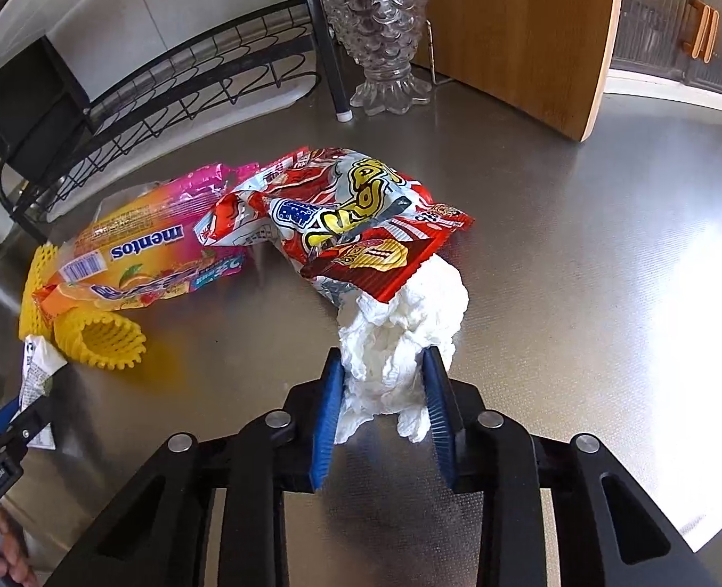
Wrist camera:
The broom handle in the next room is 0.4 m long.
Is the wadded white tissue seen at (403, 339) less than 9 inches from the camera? yes
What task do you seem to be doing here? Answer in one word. Cleaning
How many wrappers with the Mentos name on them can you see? There is one wrapper with the Mentos name on it.
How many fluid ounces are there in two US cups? There are 16 US fluid ounces in two US cups.
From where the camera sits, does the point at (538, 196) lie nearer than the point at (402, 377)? no
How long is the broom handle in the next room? 0.4 m long
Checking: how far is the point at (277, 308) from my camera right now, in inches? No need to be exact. 6 inches
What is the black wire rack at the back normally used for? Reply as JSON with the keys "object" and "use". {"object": "black wire rack", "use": "holding or storing kitchen items"}
